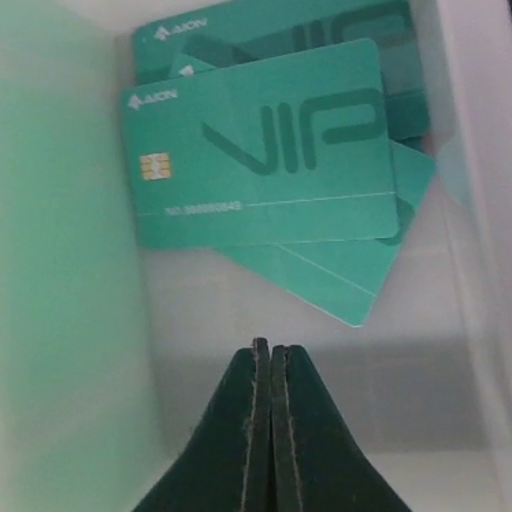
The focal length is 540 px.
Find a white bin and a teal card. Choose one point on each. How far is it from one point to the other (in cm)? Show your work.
White bin: pixel (78, 360), depth ≈ 14.0 cm
Teal card: pixel (262, 152), depth ≈ 16.2 cm
Gap in the image plane ≈ 7.4 cm
Depth gap = 16.2 - 14.0 = 2.2 cm
Distance = √(gap in the image plane² + depth gap²) = √(7.4² + 2.2²) = 7.7 cm
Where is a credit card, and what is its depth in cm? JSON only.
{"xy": [359, 2], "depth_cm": 16.2}
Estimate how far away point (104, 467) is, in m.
0.144
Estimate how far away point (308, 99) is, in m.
0.154
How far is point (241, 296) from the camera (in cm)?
17.2
